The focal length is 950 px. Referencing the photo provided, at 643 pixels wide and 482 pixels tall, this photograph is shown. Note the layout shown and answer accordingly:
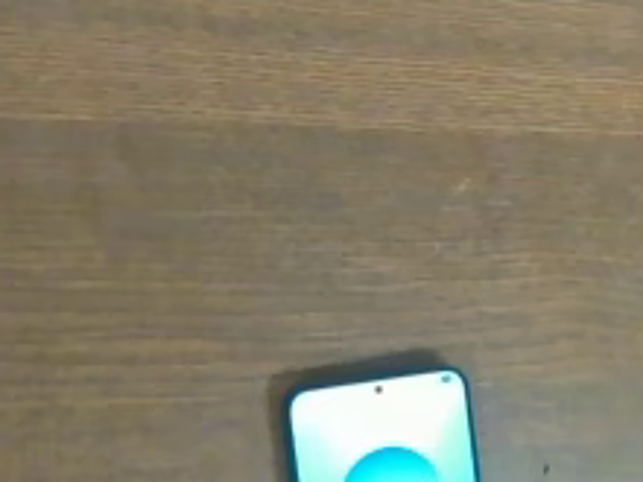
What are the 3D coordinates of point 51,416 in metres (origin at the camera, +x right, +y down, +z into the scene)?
(-0.097, 0.064, 0.345)

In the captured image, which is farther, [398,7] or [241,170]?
[398,7]

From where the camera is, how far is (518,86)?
411 millimetres

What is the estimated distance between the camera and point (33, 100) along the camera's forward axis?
0.359m

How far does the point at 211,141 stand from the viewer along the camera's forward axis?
1.225ft

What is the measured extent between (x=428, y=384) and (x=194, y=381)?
0.299ft

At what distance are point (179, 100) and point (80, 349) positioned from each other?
0.331ft

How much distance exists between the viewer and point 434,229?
39.2cm

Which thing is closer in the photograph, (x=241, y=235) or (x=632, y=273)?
(x=241, y=235)

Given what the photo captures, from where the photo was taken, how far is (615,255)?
1.356 feet

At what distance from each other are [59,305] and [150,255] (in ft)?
0.122

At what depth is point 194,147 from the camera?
372 mm

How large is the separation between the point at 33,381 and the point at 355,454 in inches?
4.78

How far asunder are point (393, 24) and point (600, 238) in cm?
12.8

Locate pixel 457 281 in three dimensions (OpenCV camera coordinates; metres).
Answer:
(0.057, 0.017, 0.392)

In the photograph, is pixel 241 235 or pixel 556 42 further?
pixel 556 42

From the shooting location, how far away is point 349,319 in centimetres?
37.8

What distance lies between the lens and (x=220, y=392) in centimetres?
36.1

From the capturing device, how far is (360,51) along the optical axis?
15.52 inches

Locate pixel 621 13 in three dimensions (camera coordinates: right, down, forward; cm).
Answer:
(13.5, -10.2, 42.9)

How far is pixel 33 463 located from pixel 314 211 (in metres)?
0.141
